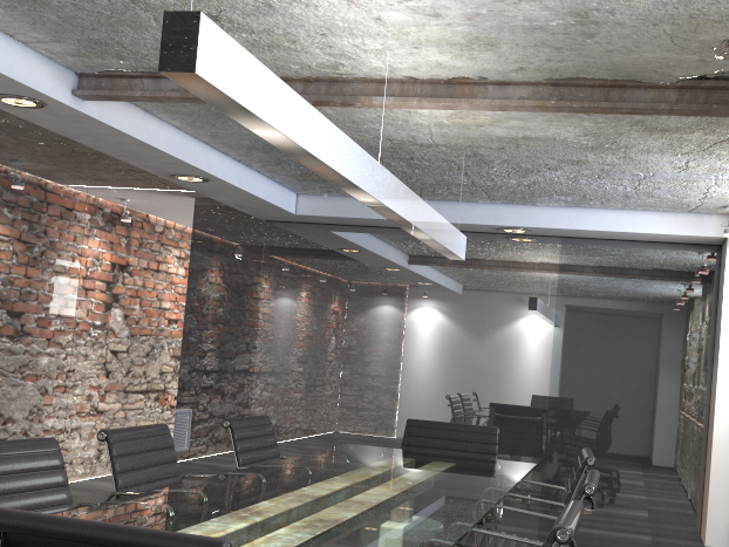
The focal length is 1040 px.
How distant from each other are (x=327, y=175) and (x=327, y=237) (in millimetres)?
4319

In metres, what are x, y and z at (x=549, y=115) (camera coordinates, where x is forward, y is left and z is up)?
(4.14, -0.73, 0.63)

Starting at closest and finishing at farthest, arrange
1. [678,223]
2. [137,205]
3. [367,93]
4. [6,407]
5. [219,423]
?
1. [367,93]
2. [6,407]
3. [678,223]
4. [137,205]
5. [219,423]

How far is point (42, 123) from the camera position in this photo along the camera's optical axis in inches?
177

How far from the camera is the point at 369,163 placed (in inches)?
123

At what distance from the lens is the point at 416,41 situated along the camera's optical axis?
3.33 meters

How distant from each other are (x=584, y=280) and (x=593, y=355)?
0.49 meters

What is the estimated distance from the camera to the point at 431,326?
273 inches

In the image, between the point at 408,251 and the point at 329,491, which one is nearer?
the point at 329,491

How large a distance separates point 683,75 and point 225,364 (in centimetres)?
453

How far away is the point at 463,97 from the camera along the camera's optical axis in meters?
3.75

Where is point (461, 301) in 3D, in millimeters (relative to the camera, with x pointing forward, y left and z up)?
(6906, -643, -188)

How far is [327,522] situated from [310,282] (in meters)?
4.59

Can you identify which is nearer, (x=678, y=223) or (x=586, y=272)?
(x=678, y=223)

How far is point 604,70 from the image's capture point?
3.47 m

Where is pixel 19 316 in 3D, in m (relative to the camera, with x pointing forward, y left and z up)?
(5.41, 1.79, -0.23)

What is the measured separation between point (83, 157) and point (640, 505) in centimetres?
398

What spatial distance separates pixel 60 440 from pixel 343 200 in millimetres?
2305

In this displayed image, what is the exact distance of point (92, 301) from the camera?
612cm

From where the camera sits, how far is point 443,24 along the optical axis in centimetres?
314

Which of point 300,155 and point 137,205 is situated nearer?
point 300,155

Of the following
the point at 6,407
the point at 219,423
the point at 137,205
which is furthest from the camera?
the point at 219,423

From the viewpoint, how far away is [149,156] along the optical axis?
5082mm
